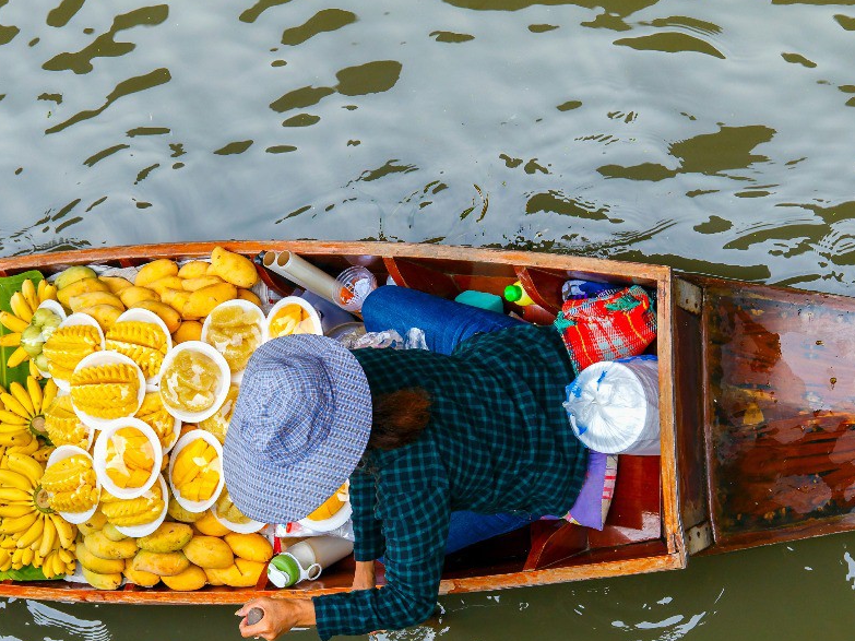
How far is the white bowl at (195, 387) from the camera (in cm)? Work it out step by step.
Edge pixels: (195, 341), (195, 422)
Actual span ≈ 30.4 cm
Apparent span = 422 - 341 = 81 px
Focal length ≈ 1000 px
Depth = focal length × actual span / apparent span = 1000 × 30.4 / 81 = 375.3 cm
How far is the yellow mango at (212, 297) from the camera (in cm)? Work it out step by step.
Edge pixels: (183, 316), (232, 284)
Actual span ≈ 23.3 cm
Apparent span = √((232 - 183)² + (316 - 284)²) = 59 px
Depth = focal length × actual span / apparent span = 1000 × 23.3 / 59 = 394.9 cm
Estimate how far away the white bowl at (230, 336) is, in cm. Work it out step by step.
Edge pixels: (204, 319), (245, 368)
Actual span ≈ 24.4 cm
Apparent span = √((245 - 204)² + (368 - 319)²) = 64 px
Depth = focal length × actual span / apparent span = 1000 × 24.4 / 64 = 381.2 cm
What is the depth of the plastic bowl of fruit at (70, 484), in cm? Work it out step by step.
Edge pixels: (70, 446), (71, 522)
Actual span ≈ 29.6 cm
Apparent span = √((71 - 70)² + (522 - 446)²) = 76 px
Depth = focal length × actual span / apparent span = 1000 × 29.6 / 76 = 389.5 cm
